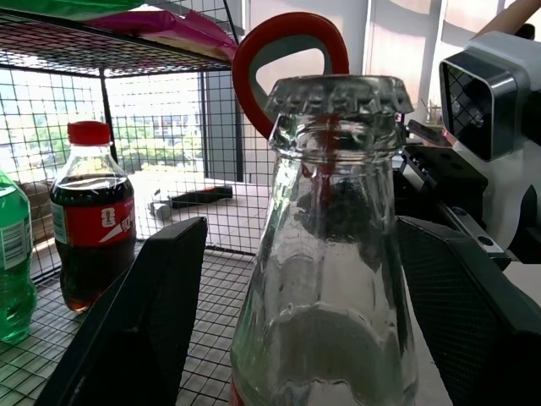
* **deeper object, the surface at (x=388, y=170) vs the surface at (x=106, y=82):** The surface at (x=106, y=82).
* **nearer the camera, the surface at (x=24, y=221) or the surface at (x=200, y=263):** The surface at (x=200, y=263).
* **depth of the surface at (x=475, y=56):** 0.142 metres.
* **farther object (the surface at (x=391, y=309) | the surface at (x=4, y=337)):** The surface at (x=4, y=337).
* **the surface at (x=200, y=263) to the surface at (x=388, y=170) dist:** 0.057 metres.
